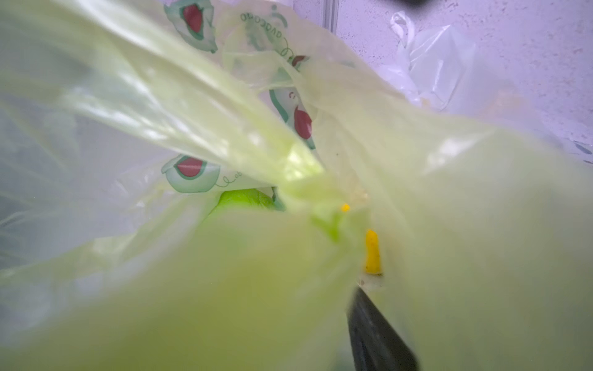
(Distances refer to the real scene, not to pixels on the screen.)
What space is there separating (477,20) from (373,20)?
8.87 inches

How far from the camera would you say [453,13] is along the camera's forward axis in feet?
1.323

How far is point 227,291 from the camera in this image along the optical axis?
4.76 inches

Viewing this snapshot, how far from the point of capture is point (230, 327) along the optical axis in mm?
81

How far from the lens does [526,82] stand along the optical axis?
36.3 centimetres

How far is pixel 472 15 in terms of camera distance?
0.385m

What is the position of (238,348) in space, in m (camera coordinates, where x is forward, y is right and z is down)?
(0.088, -0.024, 0.066)

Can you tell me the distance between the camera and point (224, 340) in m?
0.081

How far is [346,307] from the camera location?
107mm

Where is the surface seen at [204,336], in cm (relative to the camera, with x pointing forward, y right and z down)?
(6.5, -2.8, 4.6)

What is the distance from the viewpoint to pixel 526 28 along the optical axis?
34.2 centimetres

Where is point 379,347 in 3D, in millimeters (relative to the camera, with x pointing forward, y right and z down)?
(63, 26, 47)

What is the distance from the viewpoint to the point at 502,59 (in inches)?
14.80
